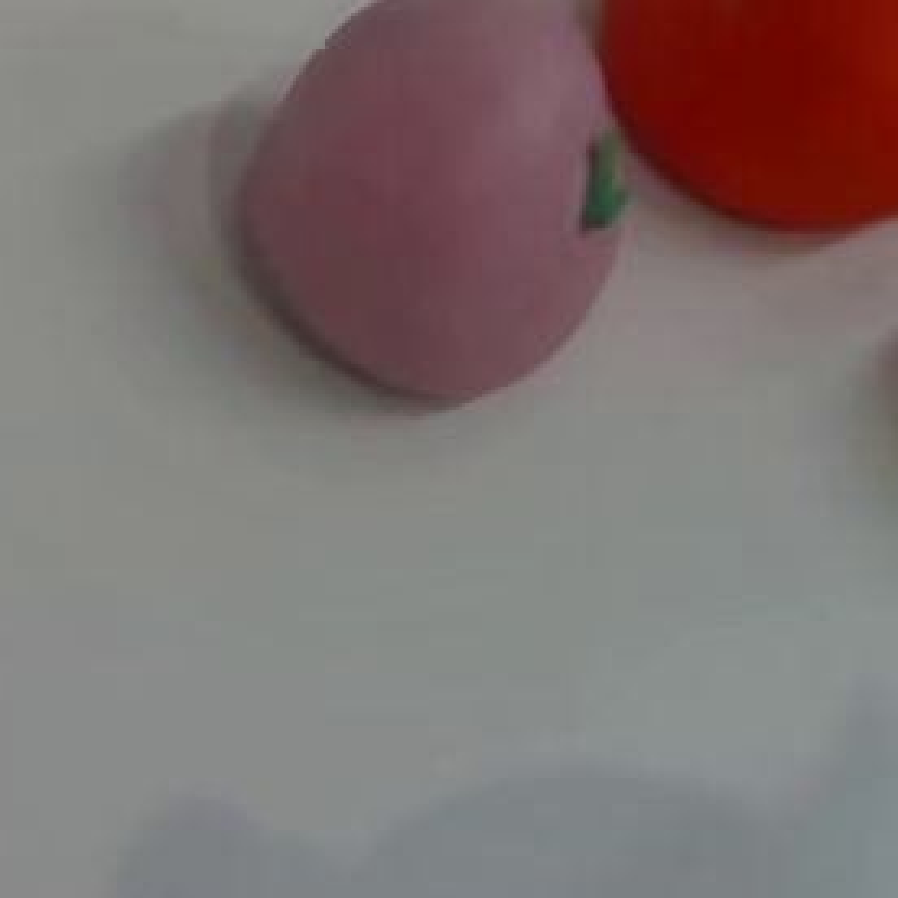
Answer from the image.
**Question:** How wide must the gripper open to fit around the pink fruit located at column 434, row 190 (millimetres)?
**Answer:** Side to side, the width of the pink fruit located at column 434, row 190 is about 61 mm.

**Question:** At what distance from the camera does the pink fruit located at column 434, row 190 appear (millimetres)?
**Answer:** From the viewpoint of this photo, the pink fruit located at column 434, row 190 is 304 mm away.

